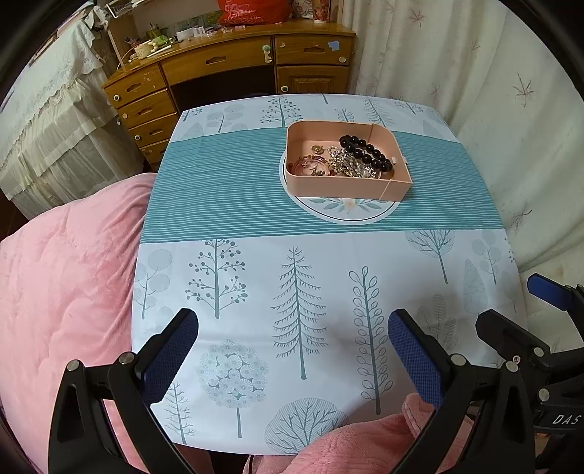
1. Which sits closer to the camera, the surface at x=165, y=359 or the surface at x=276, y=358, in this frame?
That would be the surface at x=165, y=359.
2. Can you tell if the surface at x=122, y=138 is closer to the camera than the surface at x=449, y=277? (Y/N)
N
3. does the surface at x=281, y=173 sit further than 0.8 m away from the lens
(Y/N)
N
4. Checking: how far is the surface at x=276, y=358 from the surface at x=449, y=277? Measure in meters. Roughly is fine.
approx 0.26 m
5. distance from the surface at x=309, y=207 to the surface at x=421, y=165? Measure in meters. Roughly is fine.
It comes to 0.24 m.
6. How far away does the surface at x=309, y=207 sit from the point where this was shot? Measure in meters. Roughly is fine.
That's 0.31 m.
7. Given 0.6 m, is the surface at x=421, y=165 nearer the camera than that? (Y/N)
Y
